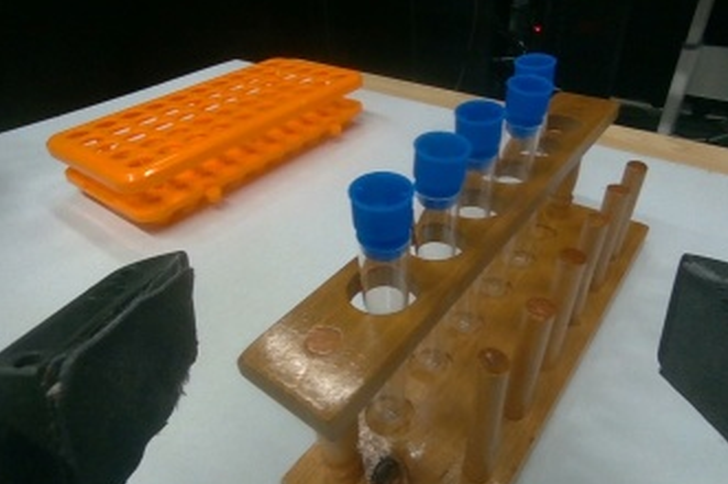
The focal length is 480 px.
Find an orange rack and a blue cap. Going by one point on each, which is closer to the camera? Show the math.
Orange rack: at (157, 159), depth ≈ 32.1 cm
Blue cap: at (379, 190), depth ≈ 13.1 cm
Depths: 13.1 < 32.1
Closer to the camera: blue cap
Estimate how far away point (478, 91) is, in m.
1.64
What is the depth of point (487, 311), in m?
0.24
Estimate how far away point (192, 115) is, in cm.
38.8
